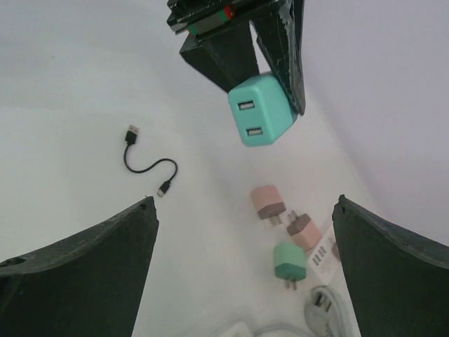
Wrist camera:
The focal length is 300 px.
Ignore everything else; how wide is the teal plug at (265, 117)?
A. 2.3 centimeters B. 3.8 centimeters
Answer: B
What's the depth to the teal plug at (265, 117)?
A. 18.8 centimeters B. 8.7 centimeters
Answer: A
